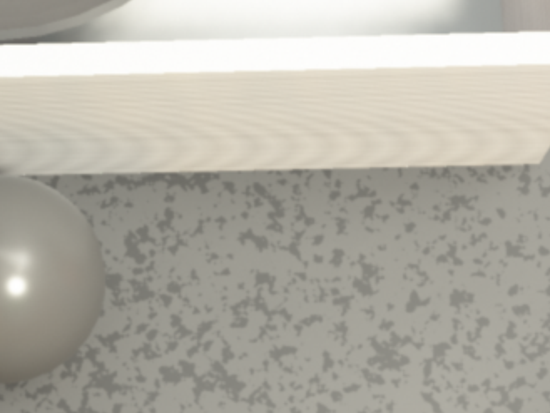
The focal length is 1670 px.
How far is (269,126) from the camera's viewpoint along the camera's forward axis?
45.8 centimetres

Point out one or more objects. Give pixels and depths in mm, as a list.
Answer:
- ball (0,280): 420 mm

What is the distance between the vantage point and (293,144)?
1.549 feet

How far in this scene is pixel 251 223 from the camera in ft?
1.595

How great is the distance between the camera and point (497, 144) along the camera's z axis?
1.573 ft
